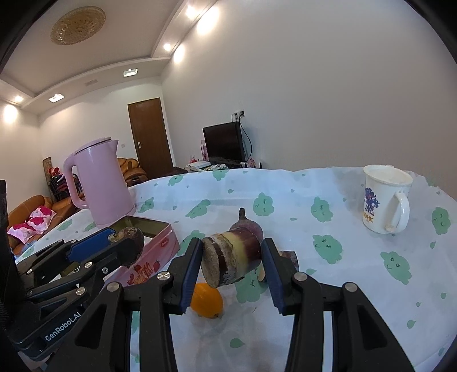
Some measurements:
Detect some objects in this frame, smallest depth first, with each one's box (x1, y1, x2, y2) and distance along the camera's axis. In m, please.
orange fruit: [191, 283, 223, 318]; 0.151 m
pink rectangular tin box: [105, 216, 180, 286]; 0.239 m
pink kettle: [63, 137, 135, 227]; 0.369 m
black television: [203, 122, 246, 163]; 1.963 m
brown leather sofa: [118, 158, 148, 187]; 3.061 m
brown wooden door: [128, 98, 173, 179]; 3.894 m

